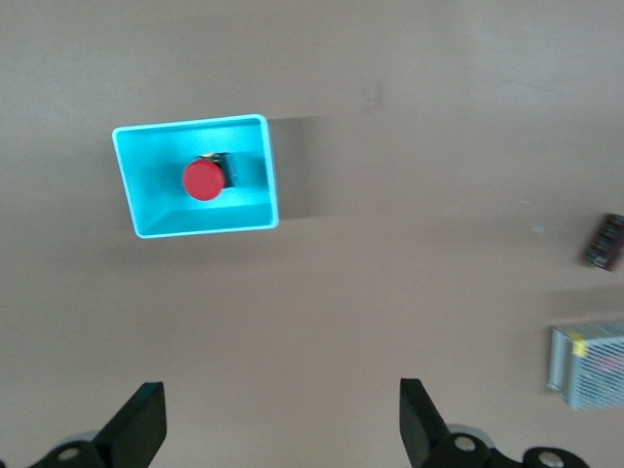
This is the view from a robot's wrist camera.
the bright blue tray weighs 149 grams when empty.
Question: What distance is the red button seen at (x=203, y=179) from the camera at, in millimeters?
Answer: roughly 373 mm

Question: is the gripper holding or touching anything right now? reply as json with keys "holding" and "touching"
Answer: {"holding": null, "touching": null}

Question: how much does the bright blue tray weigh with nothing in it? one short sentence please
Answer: it weighs 149 grams when empty.

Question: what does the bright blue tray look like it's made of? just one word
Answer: plastic

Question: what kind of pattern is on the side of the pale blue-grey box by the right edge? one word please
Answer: striped

